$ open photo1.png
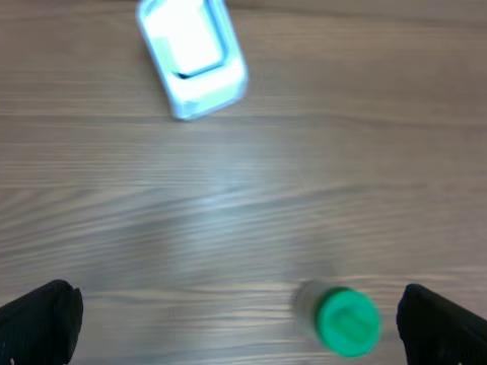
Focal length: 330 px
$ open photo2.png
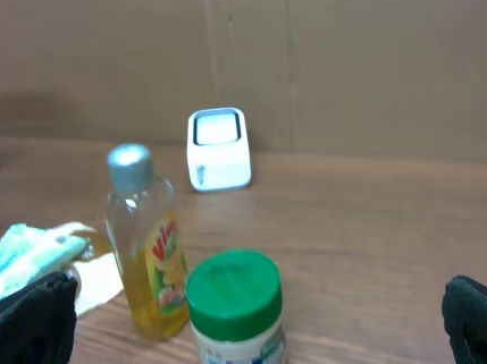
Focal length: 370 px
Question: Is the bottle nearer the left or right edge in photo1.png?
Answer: right

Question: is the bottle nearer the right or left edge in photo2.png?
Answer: left

